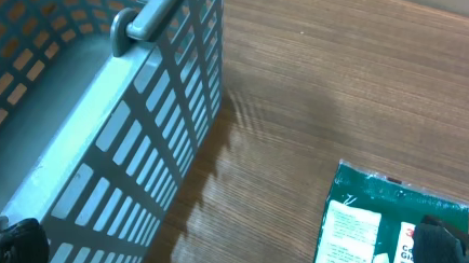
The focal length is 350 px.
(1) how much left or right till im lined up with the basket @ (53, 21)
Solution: Left 22.3 centimeters.
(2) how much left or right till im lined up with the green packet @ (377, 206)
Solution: Right 15.0 centimeters.
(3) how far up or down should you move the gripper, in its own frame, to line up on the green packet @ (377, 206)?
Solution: Down 17.1 centimeters.
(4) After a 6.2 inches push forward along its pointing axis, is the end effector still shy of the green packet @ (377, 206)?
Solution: Yes.
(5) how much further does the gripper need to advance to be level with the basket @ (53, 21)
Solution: 37.1 centimeters.
